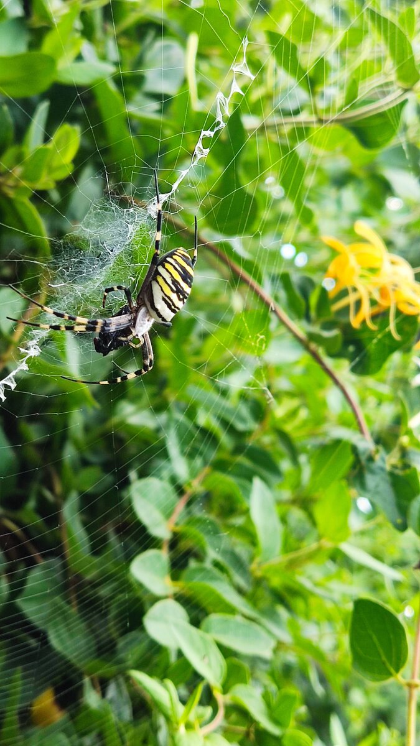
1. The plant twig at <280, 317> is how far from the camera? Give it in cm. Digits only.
15.5
